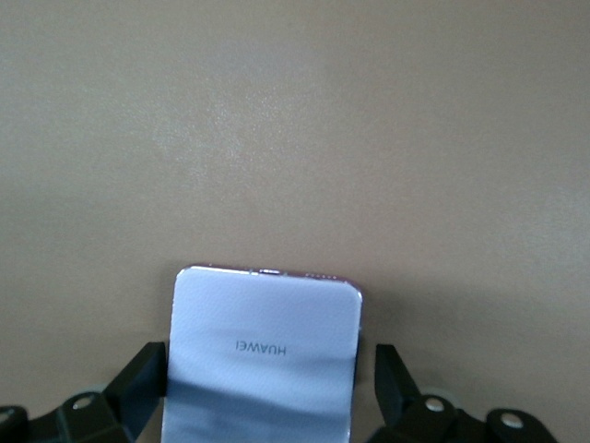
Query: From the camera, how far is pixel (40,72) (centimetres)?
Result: 15.9cm
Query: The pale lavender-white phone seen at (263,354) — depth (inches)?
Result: 5.6in
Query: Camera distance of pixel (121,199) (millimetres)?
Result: 158mm
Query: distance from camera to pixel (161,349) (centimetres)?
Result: 14.5cm
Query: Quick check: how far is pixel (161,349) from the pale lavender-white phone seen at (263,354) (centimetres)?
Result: 4.2cm
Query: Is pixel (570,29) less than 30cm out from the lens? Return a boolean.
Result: True
